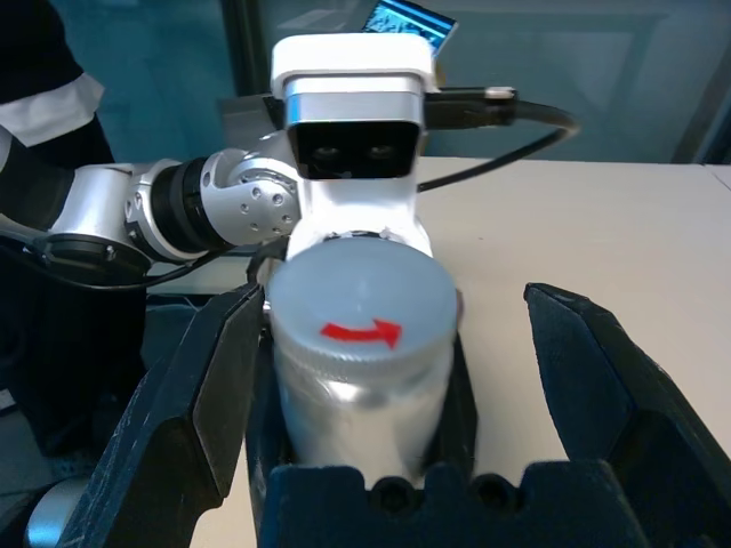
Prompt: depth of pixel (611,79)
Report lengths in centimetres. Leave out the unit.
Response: 136.8

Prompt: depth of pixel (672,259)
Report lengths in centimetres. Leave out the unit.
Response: 50.7

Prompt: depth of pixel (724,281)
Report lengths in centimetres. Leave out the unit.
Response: 47.6

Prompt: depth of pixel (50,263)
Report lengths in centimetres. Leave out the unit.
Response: 31.4

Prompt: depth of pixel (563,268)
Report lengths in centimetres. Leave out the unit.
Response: 49.5

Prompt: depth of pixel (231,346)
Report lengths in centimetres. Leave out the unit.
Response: 9.9

